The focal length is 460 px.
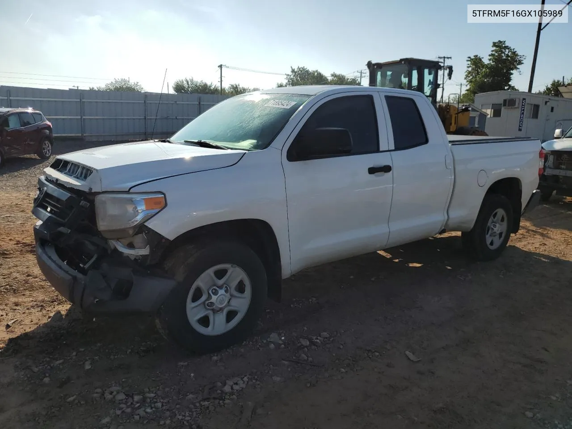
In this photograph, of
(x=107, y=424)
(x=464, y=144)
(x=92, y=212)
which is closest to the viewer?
(x=107, y=424)

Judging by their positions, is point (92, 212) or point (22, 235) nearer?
point (92, 212)

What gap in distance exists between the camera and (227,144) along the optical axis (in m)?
3.86

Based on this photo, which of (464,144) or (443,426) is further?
(464,144)

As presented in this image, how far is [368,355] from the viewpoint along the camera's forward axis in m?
3.61

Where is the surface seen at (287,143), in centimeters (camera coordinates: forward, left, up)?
(366, -1, 57)

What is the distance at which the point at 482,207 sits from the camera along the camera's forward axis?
5.63 m

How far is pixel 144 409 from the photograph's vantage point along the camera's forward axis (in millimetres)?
2852

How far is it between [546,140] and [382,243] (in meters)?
20.8

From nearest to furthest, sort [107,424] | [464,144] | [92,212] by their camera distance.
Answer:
[107,424], [92,212], [464,144]

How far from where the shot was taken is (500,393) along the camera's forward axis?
3.18 metres

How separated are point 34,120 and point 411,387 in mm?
14894

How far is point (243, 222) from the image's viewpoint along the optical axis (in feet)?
11.6

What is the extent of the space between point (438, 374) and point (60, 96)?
852 inches

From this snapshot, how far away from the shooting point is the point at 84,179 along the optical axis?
320 cm

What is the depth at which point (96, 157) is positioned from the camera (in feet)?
11.4

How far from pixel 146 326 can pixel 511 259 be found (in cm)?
477

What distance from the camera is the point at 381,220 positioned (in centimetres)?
438

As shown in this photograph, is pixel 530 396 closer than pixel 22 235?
Yes

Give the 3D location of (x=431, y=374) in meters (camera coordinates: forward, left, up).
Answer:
(3.38, -1.08, -1.18)

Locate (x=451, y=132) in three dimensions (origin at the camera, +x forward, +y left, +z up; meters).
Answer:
(12.91, -4.66, 2.33)

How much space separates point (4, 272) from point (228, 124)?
2.88 m

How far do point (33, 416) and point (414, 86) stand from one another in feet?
37.8
